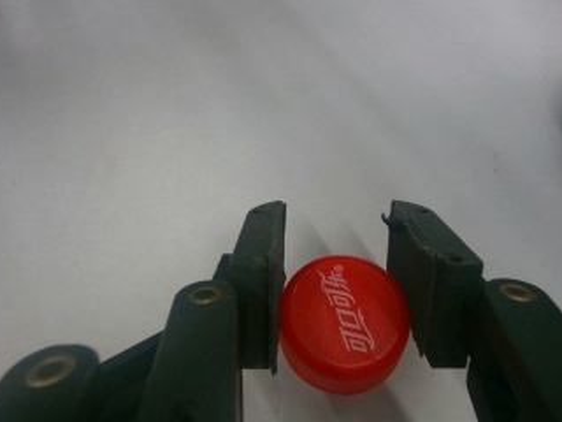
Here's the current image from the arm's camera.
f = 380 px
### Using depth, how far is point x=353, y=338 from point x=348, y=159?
7.3 centimeters

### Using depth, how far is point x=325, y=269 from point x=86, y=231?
8.9 centimeters

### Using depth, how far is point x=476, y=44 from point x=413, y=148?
5.5 centimeters

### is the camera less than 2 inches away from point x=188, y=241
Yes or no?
no

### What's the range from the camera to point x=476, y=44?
14.3 centimeters

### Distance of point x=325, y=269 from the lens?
7.7 centimeters

